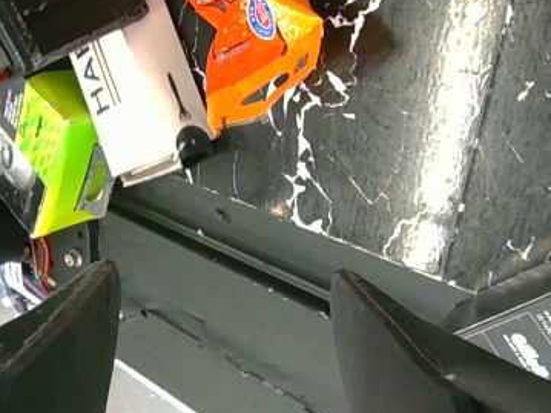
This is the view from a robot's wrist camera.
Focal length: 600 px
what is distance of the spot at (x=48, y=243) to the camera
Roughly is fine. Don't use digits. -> eighteen inches
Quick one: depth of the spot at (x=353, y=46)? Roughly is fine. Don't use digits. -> eleven inches
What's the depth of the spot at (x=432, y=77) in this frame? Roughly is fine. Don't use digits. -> ten inches
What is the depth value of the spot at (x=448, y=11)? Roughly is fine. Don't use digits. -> ten inches
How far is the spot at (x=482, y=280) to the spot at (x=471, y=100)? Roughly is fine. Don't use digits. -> three inches
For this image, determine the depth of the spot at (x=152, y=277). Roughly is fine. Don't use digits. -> sixteen inches
